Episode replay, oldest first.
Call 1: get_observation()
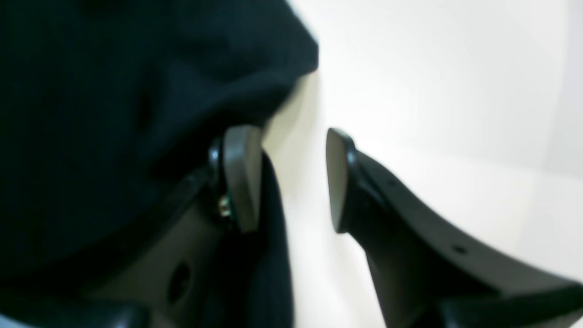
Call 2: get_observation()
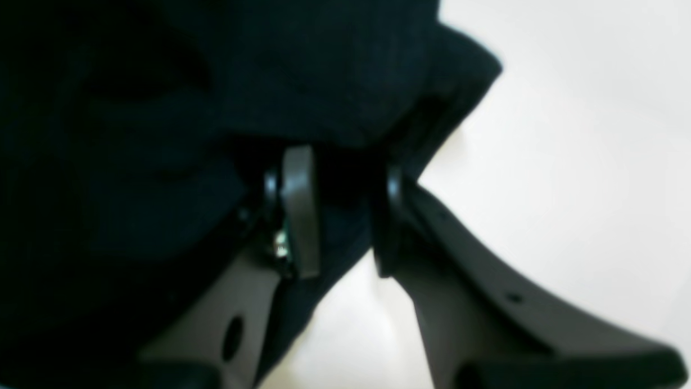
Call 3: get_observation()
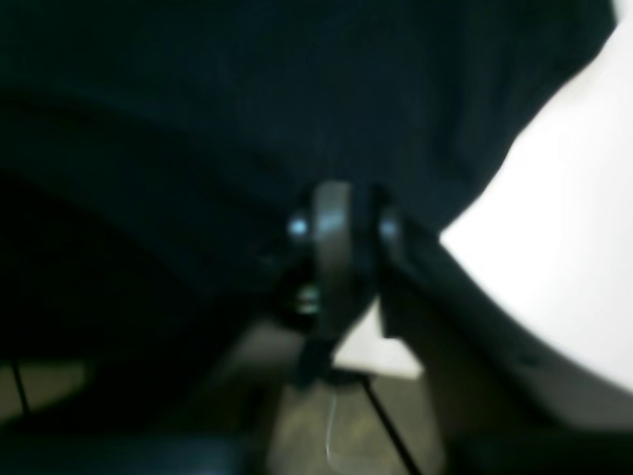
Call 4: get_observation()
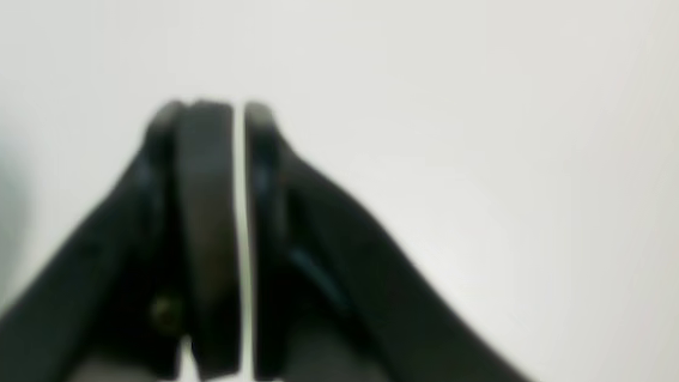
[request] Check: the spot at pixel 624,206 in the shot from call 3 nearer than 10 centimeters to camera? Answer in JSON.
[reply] {"answer": false}
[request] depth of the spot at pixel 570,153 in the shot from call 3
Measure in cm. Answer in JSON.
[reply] {"answer_cm": 16.6}
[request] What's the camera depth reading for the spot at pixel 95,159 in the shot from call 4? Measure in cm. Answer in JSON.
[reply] {"answer_cm": 17.9}
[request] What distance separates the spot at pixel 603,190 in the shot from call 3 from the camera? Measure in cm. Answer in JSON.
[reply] {"answer_cm": 17.4}
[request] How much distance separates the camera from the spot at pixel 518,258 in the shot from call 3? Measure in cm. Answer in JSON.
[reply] {"answer_cm": 17.2}
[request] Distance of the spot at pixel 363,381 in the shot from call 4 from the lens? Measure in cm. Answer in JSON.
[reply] {"answer_cm": 7.3}
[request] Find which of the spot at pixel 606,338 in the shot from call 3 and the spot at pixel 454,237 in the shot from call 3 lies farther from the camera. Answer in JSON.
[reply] {"answer": "spot at pixel 606,338 in the shot from call 3"}
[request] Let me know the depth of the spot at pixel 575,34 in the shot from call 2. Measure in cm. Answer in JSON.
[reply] {"answer_cm": 11.7}
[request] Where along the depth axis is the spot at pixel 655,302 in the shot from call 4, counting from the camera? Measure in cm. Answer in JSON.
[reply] {"answer_cm": 25.3}
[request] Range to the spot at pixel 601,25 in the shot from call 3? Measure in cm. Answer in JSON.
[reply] {"answer_cm": 14.9}
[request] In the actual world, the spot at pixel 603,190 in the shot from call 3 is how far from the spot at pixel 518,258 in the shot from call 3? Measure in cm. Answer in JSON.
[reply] {"answer_cm": 6.1}
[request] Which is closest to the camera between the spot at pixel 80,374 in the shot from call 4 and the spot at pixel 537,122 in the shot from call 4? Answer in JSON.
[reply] {"answer": "spot at pixel 80,374 in the shot from call 4"}
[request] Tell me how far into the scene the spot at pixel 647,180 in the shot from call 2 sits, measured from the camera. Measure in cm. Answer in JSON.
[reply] {"answer_cm": 13.8}
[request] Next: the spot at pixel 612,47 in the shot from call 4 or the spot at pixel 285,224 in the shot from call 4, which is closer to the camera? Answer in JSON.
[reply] {"answer": "spot at pixel 285,224 in the shot from call 4"}
